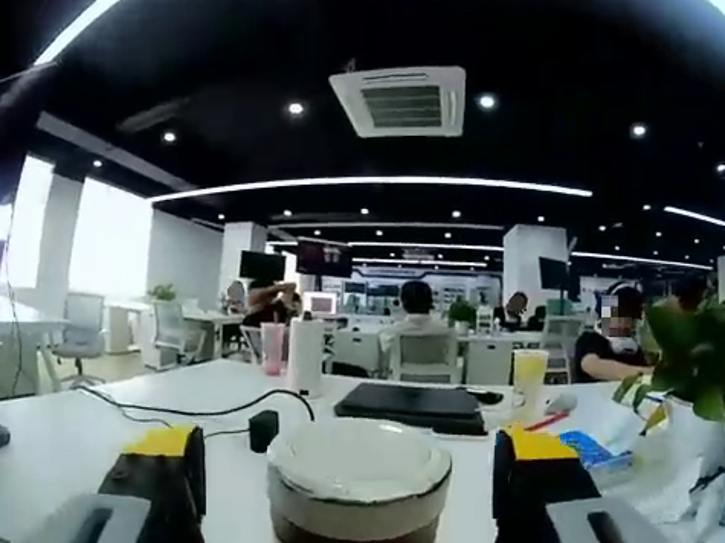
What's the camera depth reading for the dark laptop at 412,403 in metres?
0.72 m
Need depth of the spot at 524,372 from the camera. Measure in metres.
0.62 m
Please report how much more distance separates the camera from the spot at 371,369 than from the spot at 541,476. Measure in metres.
2.61 m
